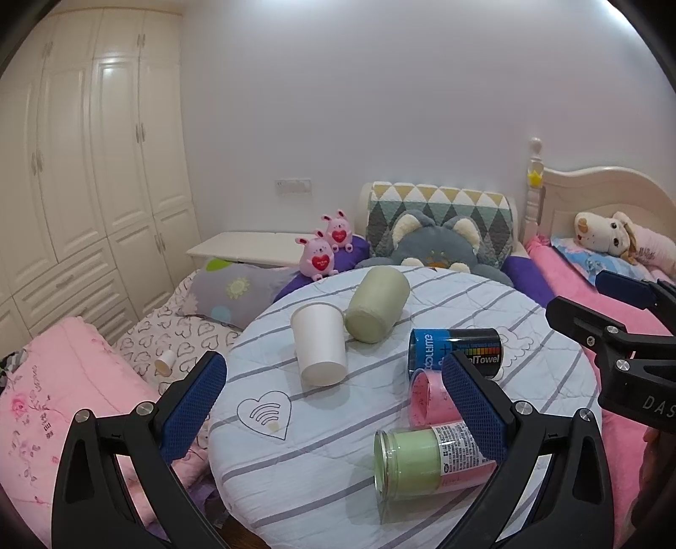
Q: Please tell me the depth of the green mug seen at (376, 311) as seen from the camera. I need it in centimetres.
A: about 33.5 centimetres
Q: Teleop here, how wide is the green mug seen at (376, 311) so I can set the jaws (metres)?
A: about 0.075 metres
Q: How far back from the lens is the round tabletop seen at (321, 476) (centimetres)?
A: about 18.8 centimetres
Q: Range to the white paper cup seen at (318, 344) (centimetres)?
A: about 28.7 centimetres
